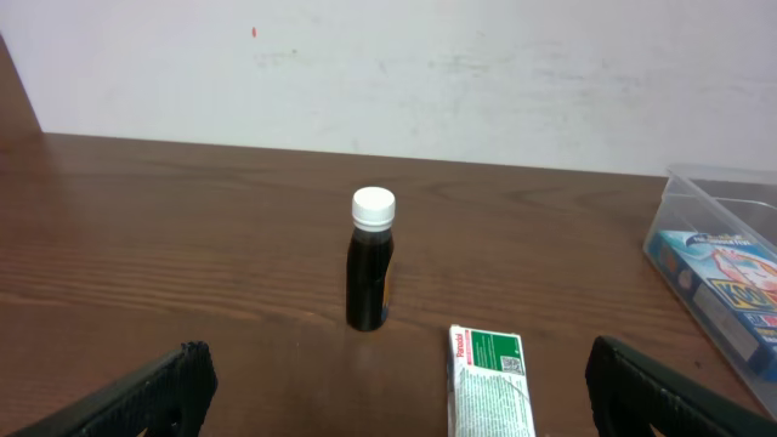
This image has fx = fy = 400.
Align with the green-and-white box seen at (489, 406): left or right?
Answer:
Right, as far as I can tell.
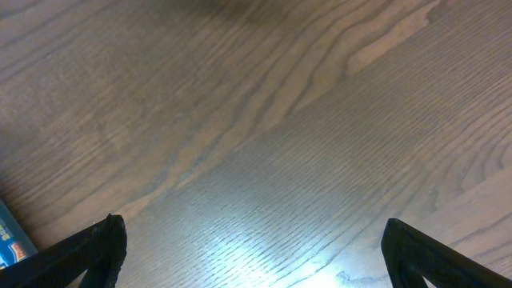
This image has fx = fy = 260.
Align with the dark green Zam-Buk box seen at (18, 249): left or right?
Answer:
Left, as far as I can tell.
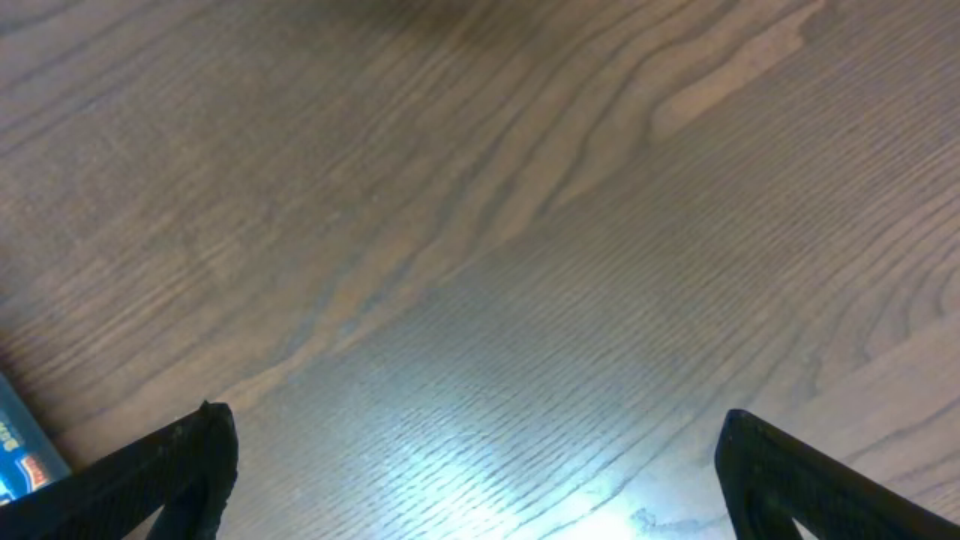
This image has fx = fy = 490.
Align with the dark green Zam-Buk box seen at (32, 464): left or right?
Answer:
Left, as far as I can tell.
